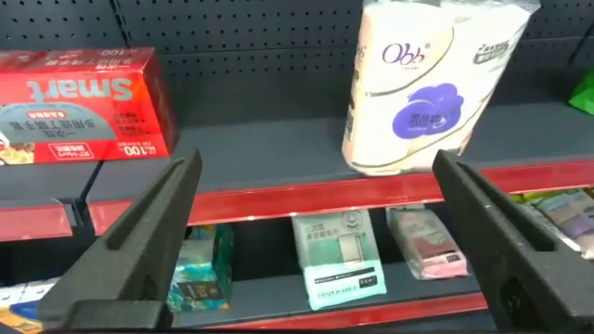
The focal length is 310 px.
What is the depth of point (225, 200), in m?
0.364
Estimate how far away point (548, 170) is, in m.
0.409
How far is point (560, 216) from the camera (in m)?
0.794
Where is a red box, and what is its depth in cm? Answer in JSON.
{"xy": [85, 108], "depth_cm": 34.4}
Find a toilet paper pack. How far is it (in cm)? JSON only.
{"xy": [436, 47], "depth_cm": 28.5}
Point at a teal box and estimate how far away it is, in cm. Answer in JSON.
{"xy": [200, 282], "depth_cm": 55.0}
